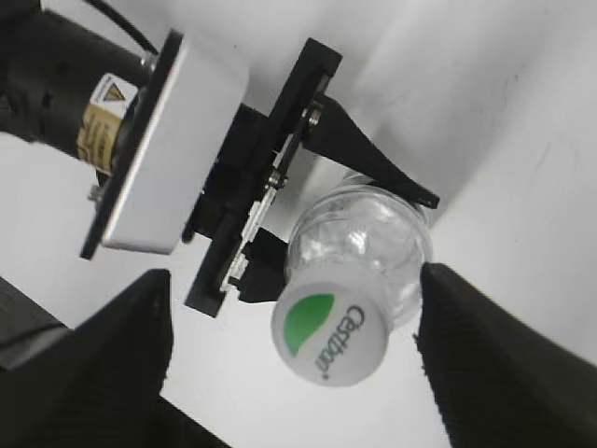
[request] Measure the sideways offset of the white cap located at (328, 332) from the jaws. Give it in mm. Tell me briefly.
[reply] Looks like 8 mm to the right.
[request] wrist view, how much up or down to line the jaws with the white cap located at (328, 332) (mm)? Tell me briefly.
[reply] Target offset 4 mm down.
